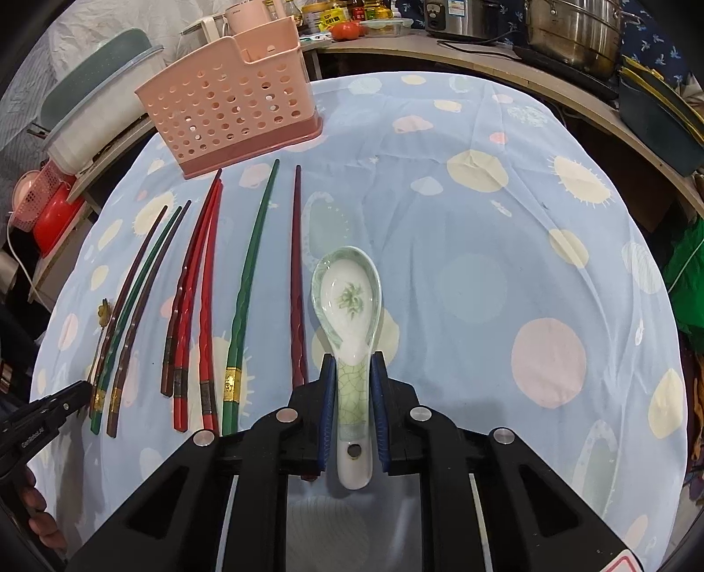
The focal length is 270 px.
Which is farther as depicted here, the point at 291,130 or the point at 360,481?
the point at 291,130

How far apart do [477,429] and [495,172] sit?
187 millimetres

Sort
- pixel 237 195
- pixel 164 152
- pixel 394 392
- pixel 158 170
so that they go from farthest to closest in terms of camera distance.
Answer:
pixel 164 152 > pixel 158 170 > pixel 237 195 > pixel 394 392

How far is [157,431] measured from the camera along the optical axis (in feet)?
0.412

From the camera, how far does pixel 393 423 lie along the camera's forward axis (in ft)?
0.239

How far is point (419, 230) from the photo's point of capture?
166 millimetres

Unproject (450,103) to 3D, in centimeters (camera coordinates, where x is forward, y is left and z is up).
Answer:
(25.5, -11.7, 23.4)

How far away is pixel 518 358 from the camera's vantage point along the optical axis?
11.8cm

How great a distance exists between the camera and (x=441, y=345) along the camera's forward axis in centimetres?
13.1

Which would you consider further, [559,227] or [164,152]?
[164,152]

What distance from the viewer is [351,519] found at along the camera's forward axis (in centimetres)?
9.3

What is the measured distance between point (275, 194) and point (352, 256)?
0.107 meters

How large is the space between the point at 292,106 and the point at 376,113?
9.6 cm

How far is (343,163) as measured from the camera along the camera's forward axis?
0.217 metres

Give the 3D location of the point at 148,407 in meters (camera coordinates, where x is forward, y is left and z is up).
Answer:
(0.135, 0.139, -0.075)

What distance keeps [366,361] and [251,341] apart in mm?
70

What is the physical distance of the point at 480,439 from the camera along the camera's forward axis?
6.6cm

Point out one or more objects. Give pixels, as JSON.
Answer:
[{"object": "cooker", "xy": [466, 18]}]
